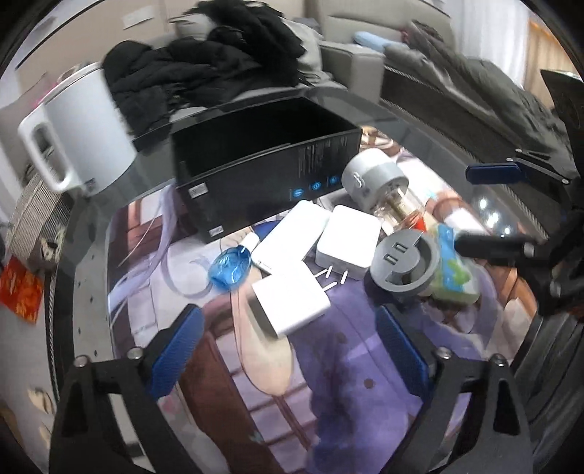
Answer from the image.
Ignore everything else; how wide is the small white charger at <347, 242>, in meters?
0.045 meters

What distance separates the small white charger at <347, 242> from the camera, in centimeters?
17.3 centimeters

